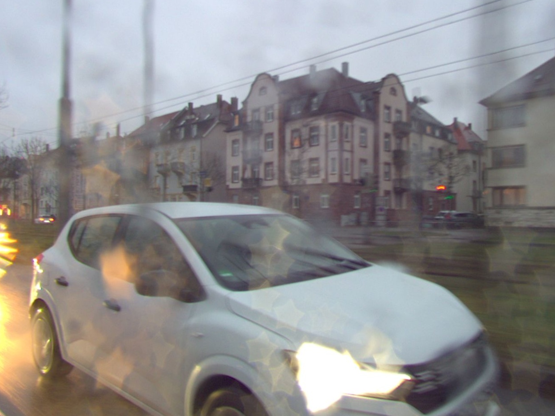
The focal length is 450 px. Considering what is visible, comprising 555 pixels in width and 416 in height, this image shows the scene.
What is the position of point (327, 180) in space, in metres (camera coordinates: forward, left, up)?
(47.30, -5.38, 2.89)

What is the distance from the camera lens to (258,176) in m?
54.7

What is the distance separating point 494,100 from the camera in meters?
34.7

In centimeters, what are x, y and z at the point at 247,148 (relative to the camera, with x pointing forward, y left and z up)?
(5625, 362, 725)

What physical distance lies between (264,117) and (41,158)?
962 inches

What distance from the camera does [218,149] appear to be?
215ft

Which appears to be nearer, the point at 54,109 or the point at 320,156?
the point at 54,109

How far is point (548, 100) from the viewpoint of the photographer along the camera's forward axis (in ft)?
106

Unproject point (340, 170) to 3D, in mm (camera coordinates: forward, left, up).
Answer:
(46059, -6649, 3822)

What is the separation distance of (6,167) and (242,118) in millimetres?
31599

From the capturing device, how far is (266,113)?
5416cm

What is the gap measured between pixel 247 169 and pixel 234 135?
549cm

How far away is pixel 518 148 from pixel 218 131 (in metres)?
42.4

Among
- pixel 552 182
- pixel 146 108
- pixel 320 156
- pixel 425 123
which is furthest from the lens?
pixel 425 123

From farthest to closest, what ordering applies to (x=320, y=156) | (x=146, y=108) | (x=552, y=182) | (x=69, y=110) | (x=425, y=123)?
(x=425, y=123)
(x=320, y=156)
(x=552, y=182)
(x=69, y=110)
(x=146, y=108)

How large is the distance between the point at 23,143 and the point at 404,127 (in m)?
42.2

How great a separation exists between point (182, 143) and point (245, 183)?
16.9 m

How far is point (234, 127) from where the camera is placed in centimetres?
5894

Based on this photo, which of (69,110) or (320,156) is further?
(320,156)

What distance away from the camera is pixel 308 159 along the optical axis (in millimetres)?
49252

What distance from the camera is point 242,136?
188 feet

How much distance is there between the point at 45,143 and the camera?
50010 mm

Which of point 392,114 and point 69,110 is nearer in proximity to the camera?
point 69,110
